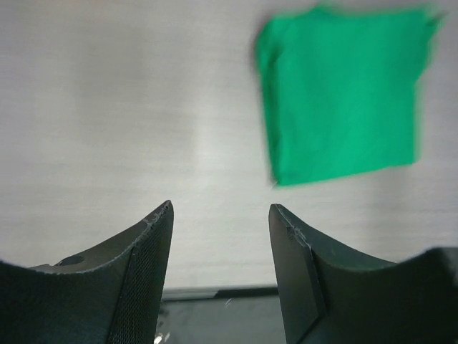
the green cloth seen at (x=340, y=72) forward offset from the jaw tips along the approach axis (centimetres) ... 24.4
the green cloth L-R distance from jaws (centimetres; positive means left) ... -14.7
